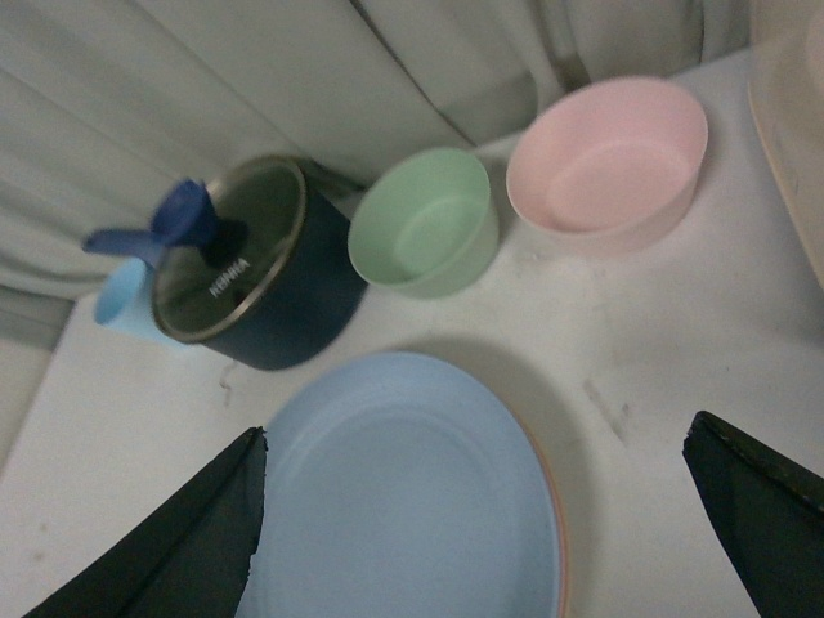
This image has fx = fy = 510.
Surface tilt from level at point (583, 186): 1 deg
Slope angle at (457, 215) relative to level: 6 deg
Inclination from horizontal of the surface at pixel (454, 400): 47 deg
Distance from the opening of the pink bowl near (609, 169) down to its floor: 42 mm
